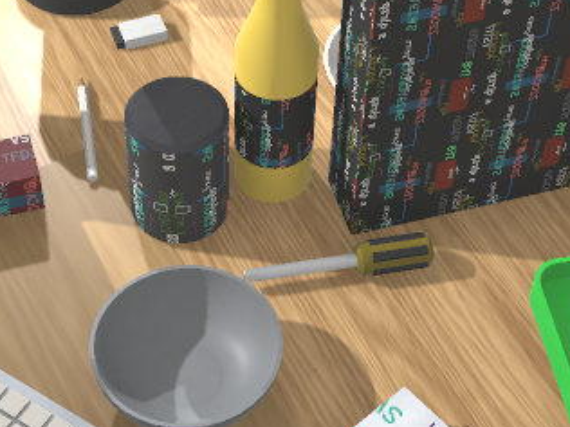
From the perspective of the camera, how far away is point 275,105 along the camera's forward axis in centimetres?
98.8

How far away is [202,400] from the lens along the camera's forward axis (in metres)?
0.957

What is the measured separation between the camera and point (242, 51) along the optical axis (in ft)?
3.184

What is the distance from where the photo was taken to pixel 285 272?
3.323 feet

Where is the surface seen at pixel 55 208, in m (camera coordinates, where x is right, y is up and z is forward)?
(-0.175, 0.004, 1.062)

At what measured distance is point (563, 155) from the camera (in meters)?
1.057

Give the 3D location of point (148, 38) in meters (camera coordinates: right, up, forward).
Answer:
(-0.115, 0.147, 1.171)

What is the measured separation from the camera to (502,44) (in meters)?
0.936

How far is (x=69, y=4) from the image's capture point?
1.181 metres

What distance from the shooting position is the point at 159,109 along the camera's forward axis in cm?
98.0

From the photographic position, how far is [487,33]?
923mm
